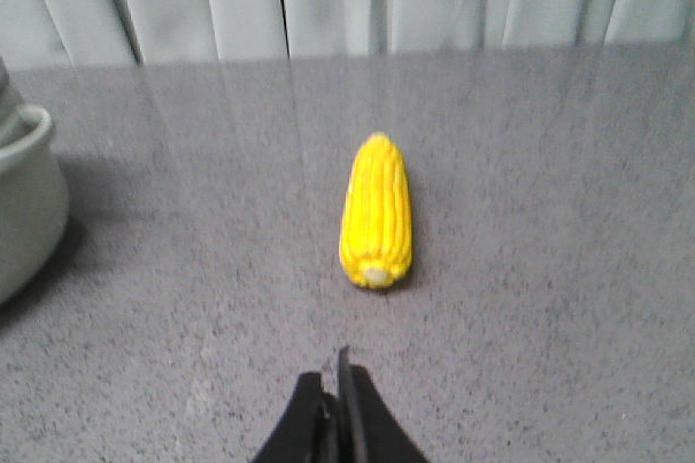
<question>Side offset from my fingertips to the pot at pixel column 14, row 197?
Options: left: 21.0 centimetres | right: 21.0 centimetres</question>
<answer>left: 21.0 centimetres</answer>
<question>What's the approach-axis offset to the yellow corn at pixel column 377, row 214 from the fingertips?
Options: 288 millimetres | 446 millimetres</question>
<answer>288 millimetres</answer>
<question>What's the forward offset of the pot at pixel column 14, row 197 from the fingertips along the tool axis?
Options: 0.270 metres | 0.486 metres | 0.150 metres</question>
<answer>0.270 metres</answer>
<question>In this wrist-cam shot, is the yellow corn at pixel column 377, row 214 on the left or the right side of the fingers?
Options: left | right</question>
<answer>right</answer>
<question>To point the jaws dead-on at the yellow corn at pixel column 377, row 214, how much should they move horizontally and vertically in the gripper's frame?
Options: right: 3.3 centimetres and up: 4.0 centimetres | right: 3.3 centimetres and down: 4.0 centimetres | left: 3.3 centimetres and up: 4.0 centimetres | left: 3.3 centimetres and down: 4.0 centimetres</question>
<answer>right: 3.3 centimetres and down: 4.0 centimetres</answer>
